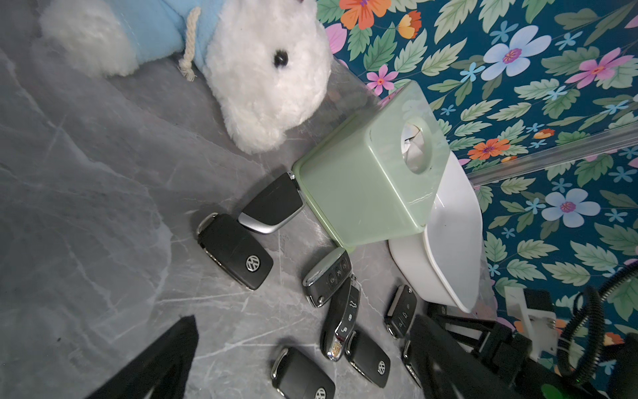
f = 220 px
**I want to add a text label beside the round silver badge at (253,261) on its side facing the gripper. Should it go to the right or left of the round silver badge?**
right

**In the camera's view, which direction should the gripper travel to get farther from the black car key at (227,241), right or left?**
right

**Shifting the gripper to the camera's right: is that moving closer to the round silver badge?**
no

